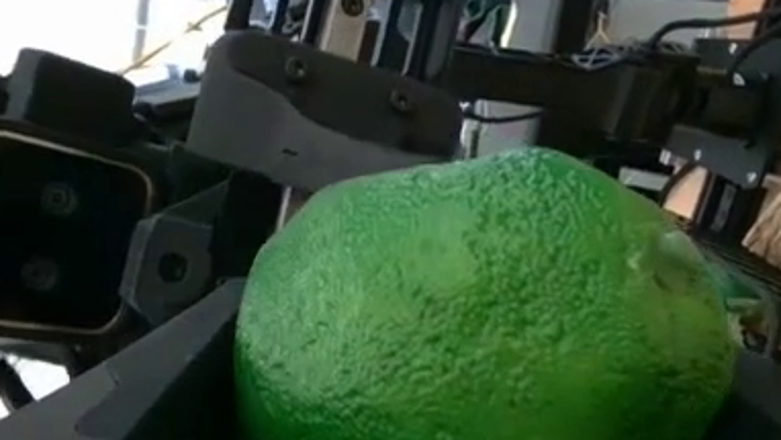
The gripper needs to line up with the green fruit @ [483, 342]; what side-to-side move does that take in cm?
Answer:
right: 0.2
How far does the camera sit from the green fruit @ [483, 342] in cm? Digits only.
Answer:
6.6
